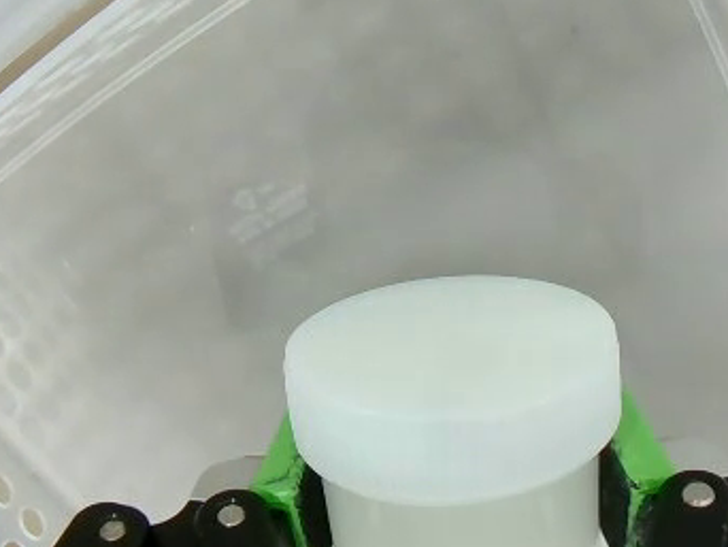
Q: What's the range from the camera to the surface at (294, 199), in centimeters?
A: 14.7 centimeters
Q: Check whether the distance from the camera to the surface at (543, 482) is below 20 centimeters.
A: yes
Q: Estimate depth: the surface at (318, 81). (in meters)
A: 0.137 meters
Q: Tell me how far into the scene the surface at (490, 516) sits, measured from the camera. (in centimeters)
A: 11.4 centimeters
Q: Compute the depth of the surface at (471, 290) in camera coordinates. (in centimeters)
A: 13.8 centimeters
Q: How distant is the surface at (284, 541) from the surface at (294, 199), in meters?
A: 0.065 meters
